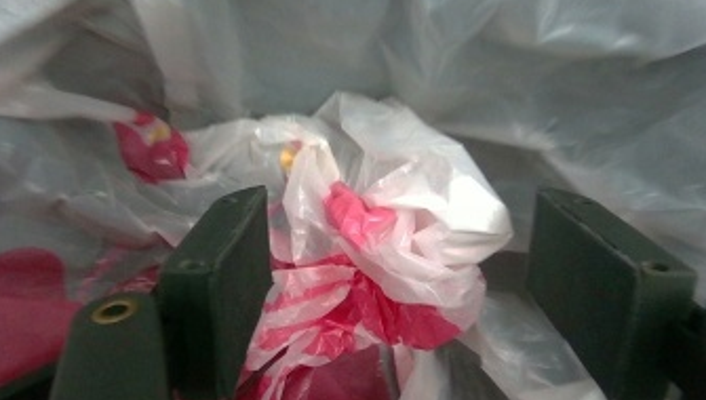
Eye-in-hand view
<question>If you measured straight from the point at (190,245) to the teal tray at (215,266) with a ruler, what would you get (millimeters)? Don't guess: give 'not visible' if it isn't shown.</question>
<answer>not visible</answer>
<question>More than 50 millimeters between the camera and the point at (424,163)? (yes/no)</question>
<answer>Yes</answer>
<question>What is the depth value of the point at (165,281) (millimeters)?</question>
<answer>Approximately 68 millimeters</answer>
